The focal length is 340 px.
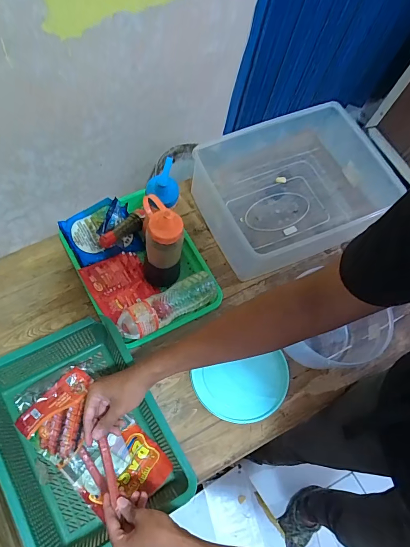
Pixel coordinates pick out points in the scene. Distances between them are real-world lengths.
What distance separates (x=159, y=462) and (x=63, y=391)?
0.218 meters

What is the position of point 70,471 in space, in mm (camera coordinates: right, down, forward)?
(-234, 346, 518)

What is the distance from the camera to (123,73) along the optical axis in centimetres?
114.6

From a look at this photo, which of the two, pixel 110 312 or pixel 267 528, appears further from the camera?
pixel 267 528

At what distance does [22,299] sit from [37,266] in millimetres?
81

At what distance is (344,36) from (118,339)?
5.715ft

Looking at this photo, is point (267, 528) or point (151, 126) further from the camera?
point (151, 126)

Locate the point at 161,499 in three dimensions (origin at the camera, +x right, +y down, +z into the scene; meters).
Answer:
(-0.075, 0.395, 0.530)

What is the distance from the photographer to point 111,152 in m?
1.380

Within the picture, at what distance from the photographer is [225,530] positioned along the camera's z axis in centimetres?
78.2

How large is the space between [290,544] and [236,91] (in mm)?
1775

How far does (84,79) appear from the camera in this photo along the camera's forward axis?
42.36 inches

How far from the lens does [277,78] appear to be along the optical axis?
176.3 centimetres

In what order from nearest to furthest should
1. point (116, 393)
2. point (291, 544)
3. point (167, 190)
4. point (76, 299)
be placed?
point (116, 393) < point (167, 190) < point (76, 299) < point (291, 544)

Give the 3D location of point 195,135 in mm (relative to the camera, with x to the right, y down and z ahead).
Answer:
(-62, -559, 1583)

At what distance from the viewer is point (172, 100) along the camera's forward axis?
137.8 cm

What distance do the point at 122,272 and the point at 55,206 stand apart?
0.899 metres

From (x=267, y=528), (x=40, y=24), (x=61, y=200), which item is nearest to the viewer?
(x=267, y=528)

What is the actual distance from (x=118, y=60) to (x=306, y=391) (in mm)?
1060

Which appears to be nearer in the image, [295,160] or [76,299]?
[76,299]

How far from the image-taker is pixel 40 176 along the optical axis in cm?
127.3

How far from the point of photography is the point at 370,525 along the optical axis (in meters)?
0.696

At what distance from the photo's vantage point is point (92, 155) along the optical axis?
52.72 inches
